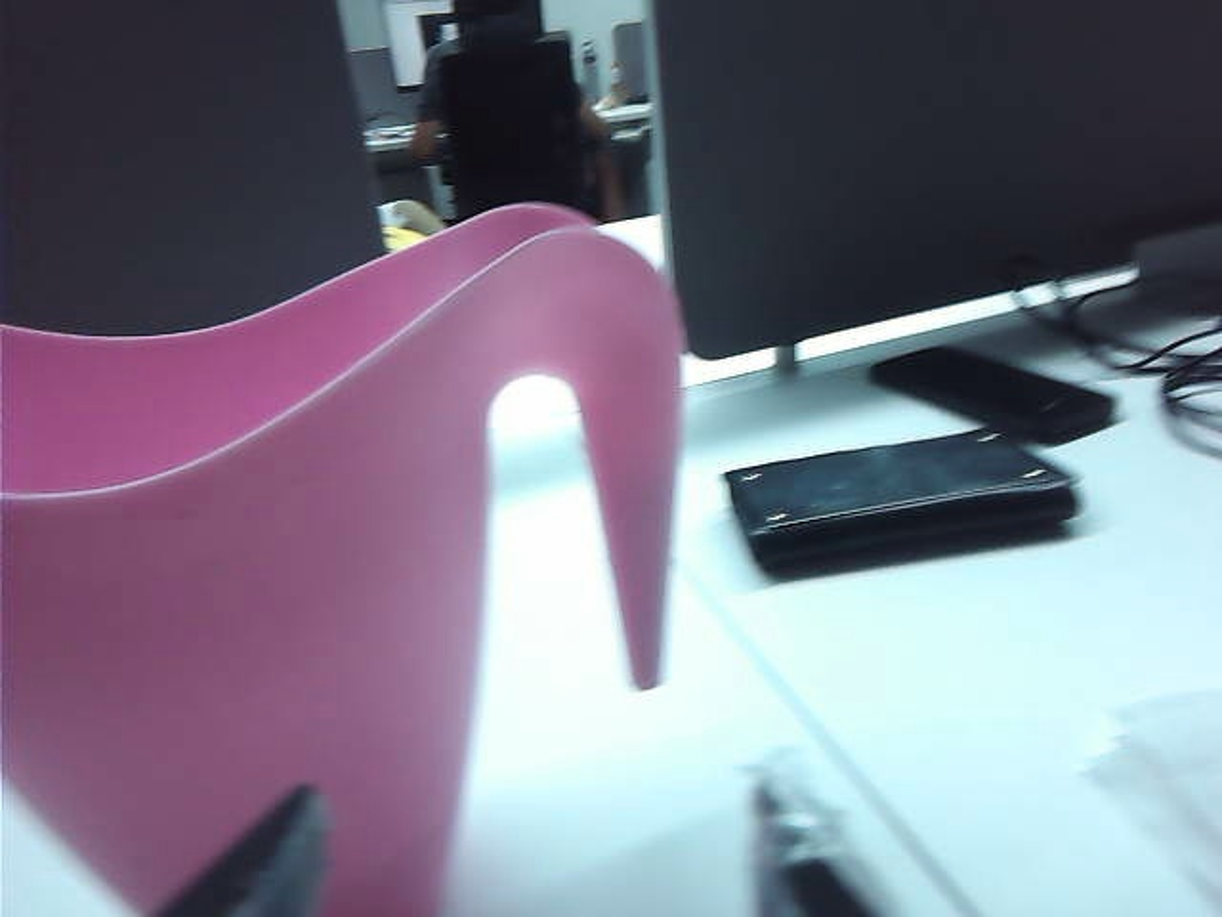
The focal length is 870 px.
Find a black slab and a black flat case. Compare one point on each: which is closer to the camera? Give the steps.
Black slab: at (993, 392), depth ≈ 59.6 cm
Black flat case: at (898, 497), depth ≈ 45.2 cm
Comparison: 45.2 < 59.6
Answer: black flat case
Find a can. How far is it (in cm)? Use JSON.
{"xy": [231, 575], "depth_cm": 18.3}
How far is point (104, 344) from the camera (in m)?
0.258
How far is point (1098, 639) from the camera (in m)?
0.375
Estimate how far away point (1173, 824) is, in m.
0.287
